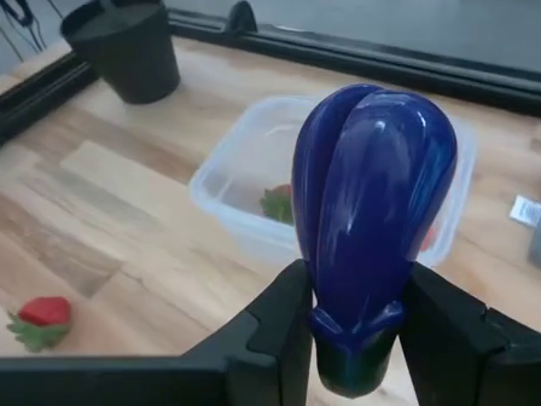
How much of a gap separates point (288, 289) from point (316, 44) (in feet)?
1.536

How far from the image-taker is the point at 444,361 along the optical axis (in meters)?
0.067

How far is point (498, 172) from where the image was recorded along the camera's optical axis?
1.068 feet

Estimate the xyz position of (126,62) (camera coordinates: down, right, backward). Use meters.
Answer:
(-0.158, -0.161, -0.463)

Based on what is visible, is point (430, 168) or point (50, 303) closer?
point (430, 168)

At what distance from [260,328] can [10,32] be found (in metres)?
1.617

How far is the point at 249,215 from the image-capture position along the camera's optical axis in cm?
24.8

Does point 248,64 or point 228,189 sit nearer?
point 228,189

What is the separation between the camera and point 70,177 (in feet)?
1.490

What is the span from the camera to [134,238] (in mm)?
374

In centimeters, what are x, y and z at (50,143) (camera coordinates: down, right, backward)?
(-7.2, -26.4, -50.6)

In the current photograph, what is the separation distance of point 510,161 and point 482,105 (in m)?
0.083

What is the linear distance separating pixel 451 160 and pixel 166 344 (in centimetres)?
26.9

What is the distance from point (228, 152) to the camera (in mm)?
296

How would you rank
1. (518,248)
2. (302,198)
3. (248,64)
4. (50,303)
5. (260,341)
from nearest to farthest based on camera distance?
(260,341) < (302,198) < (518,248) < (50,303) < (248,64)

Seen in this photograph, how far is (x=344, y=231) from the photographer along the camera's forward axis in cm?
8.1

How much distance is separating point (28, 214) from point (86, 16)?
24.4 centimetres

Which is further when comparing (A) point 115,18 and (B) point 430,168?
(A) point 115,18

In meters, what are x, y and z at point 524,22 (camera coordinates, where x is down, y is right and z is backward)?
(-0.464, 0.651, -0.933)

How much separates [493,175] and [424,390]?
0.304 meters

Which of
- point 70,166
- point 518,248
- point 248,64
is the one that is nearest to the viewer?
point 518,248

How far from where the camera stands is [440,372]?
69 mm

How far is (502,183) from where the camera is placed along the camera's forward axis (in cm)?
31.7
